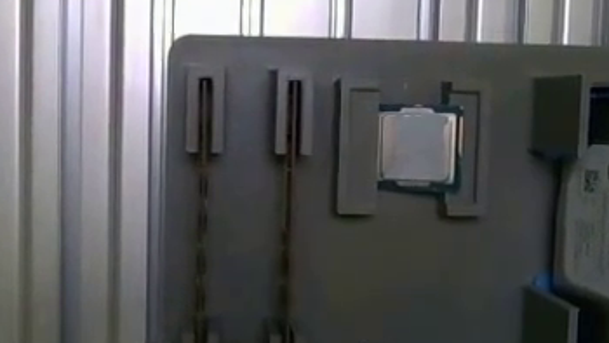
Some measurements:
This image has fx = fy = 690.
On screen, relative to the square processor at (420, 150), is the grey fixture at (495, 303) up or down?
down
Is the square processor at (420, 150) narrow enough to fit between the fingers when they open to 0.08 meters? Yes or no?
Yes.
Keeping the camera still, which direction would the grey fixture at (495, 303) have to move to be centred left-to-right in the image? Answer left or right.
left
